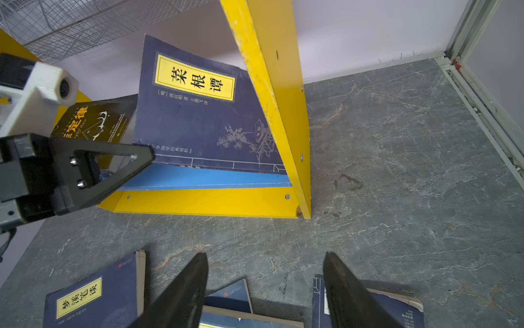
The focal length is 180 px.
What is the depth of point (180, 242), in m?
0.388
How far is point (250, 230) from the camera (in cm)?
35.8
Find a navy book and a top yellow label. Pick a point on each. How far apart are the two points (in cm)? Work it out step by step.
Navy book: pixel (202, 123), depth ≈ 23.0 cm
Top yellow label: pixel (177, 75), depth ≈ 22.2 cm
Offset in the image plane ≈ 6.0 cm
Depth offset = 23.0 - 22.2 = 0.8 cm
Total distance = sqrt(offset in the image plane^2 + depth offset^2) = sqrt(6.0^2 + 0.8^2) = 6.1 cm
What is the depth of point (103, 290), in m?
0.343
